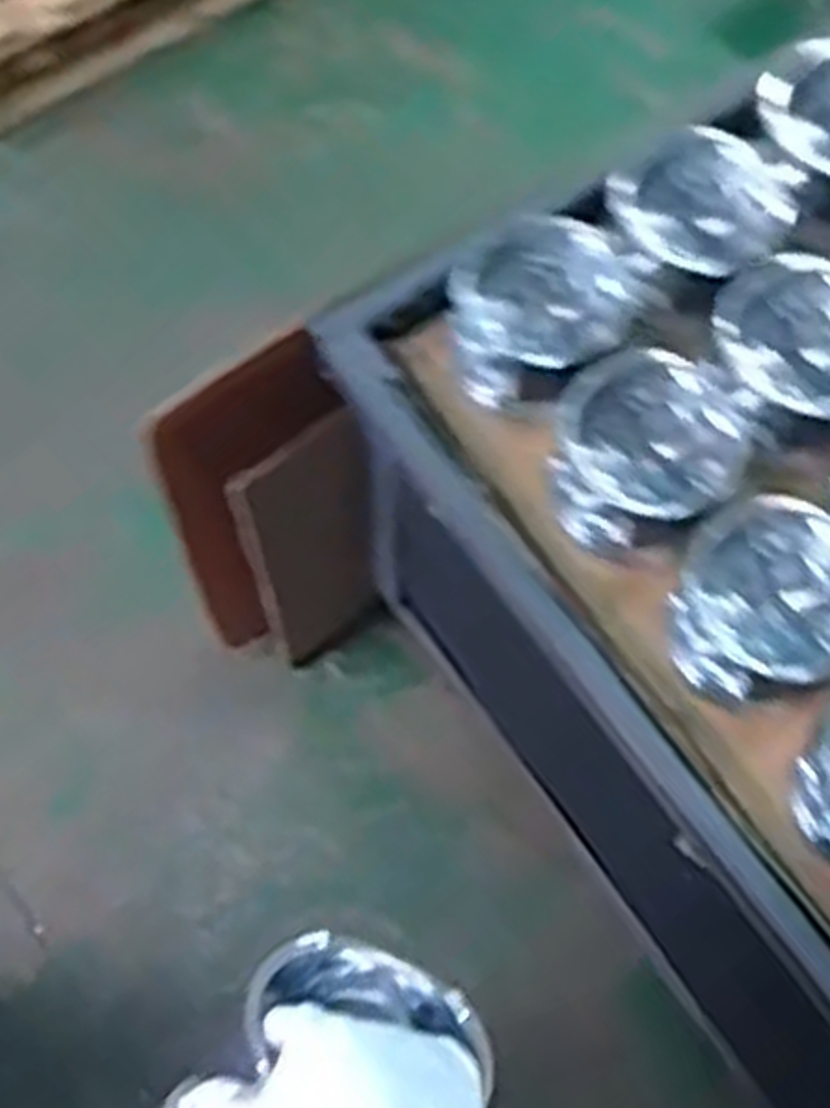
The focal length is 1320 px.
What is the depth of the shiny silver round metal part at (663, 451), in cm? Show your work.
Endpoints: (627, 349), (627, 550)
True size ≈ 13.4 cm
Size in pixels = 550 − 349 = 201 px
Distance = focal length × true size ÷ size in pixels = 1320 × 13.4 ÷ 201 = 88.0 cm
